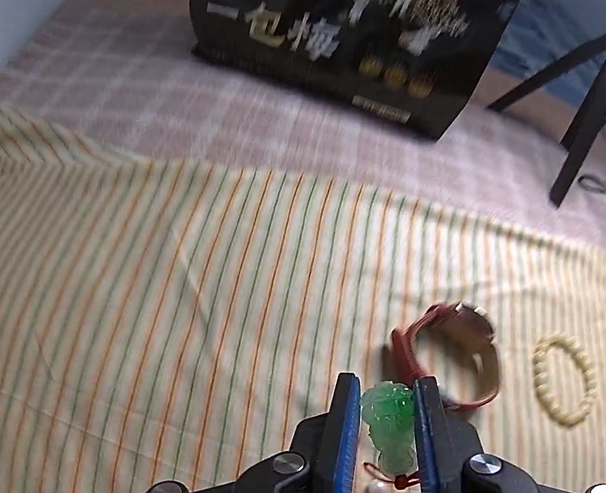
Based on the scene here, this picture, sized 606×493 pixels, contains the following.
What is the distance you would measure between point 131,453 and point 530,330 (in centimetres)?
24.1

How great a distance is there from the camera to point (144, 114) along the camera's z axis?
26.1 centimetres

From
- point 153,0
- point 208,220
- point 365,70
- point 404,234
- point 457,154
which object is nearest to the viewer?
point 208,220

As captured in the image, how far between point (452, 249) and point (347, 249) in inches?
2.87

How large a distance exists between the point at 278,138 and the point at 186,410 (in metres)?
0.183

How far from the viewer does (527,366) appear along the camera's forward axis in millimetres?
208

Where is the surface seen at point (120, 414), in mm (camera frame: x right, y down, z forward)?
(-87, 72, 158)

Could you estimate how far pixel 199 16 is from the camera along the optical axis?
0.280 m

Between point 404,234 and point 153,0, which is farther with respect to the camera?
point 153,0

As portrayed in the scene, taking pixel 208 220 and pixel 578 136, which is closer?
pixel 208 220

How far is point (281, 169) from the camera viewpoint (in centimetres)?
25.6

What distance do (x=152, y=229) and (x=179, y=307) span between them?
0.162 feet

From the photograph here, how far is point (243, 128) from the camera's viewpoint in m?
0.269

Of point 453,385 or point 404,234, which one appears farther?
point 404,234

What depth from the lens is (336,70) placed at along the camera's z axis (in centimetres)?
28.1

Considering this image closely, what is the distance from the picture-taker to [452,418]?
0.297 feet

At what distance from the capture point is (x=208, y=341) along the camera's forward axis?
0.186 meters

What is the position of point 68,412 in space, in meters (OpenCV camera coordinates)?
(-0.114, 0.072, 0.152)

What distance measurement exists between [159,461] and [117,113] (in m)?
0.228

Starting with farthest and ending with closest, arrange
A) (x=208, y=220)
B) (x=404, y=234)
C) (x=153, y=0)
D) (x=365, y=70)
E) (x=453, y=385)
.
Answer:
1. (x=153, y=0)
2. (x=365, y=70)
3. (x=404, y=234)
4. (x=208, y=220)
5. (x=453, y=385)

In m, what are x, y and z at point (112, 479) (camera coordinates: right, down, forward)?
(-0.091, 0.098, 0.141)

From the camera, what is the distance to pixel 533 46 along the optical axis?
23.41 inches

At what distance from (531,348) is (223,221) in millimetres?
204
